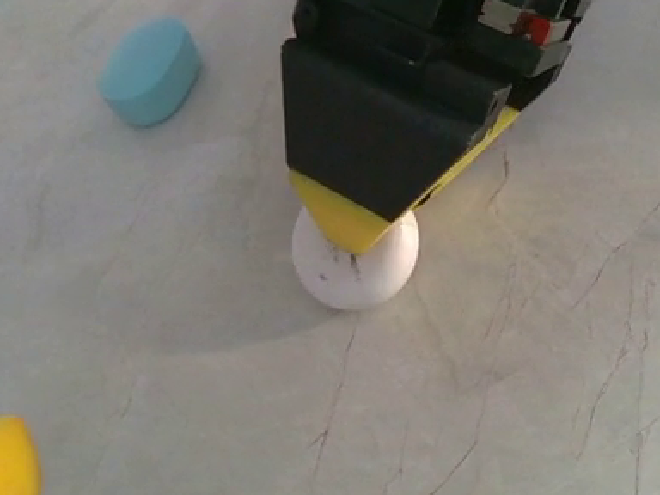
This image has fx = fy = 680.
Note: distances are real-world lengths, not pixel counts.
<question>How far does the spot at [497, 275] sit from the spot at [499, 392]?</question>
<answer>roughly 44 mm</answer>
<question>how far is it the spot at [2, 11] to the spot at [299, 263]</question>
<answer>roughly 329 mm</answer>
<question>Please give distance of the spot at [164, 372] from the spot at [604, 160].</question>
<answer>roughly 190 mm</answer>
<question>At what distance from the camera does the spot at [164, 372] appear?</question>
<answer>roughly 268 mm</answer>
<question>Distance of the spot at [497, 275] from the lens?</question>
<answer>roughly 247 mm</answer>
<question>Tell me how far into the scene the spot at [299, 78] sits, measured from the camera.</question>
<answer>roughly 183 mm</answer>
<question>Which is further off, the spot at [2, 11] or the spot at [499, 392]?</question>
<answer>the spot at [2, 11]</answer>
<question>Work out how far the spot at [299, 263] is from the camera's viewpoint.</question>
<answer>roughly 256 mm</answer>
